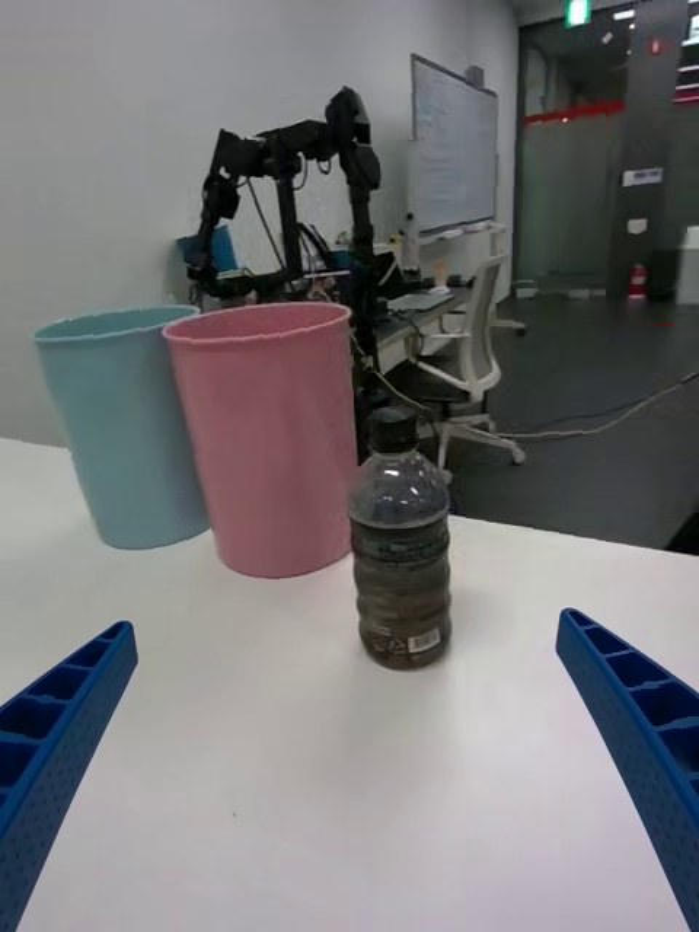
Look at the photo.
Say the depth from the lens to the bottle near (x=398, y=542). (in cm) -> about 36.1 centimetres
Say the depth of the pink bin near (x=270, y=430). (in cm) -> about 46.0 centimetres
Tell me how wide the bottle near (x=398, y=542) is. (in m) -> about 0.065 metres
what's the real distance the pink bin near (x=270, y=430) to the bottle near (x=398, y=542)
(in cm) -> about 15.7 centimetres
